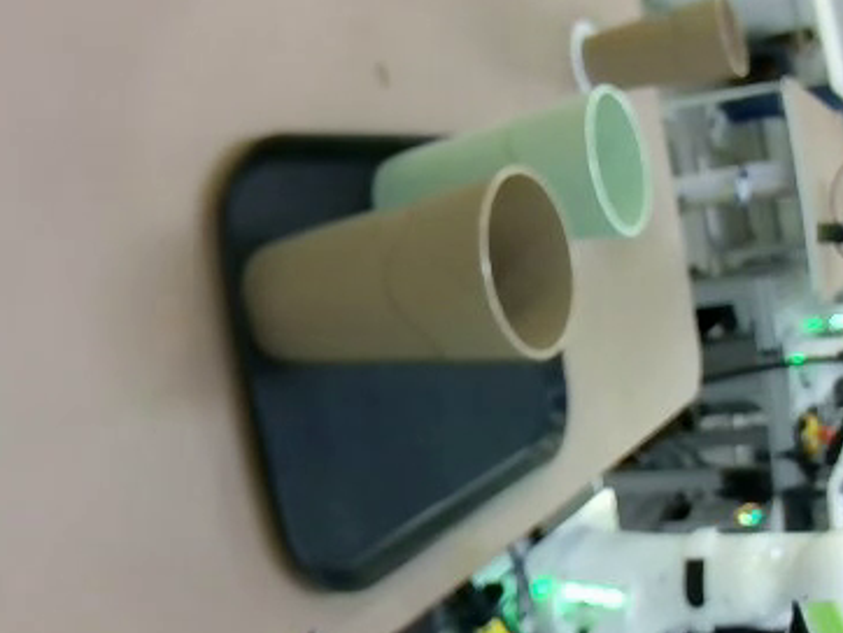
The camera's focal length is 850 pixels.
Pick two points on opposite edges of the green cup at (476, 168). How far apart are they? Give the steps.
Actual size ≈ 17.0 cm
Edges: (376, 173), (646, 160)
Size in pixels = √((646 - 376)² + (173 - 160)²) = 270 px
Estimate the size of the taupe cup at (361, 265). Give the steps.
Actual size ≈ 16.8 cm
Edges: (245, 267), (571, 263)
Size in pixels = √((571 - 245)² + (267 - 263)²) = 326 px
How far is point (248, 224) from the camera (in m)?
0.441
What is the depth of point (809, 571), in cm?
82.1
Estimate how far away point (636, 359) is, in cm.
88.8
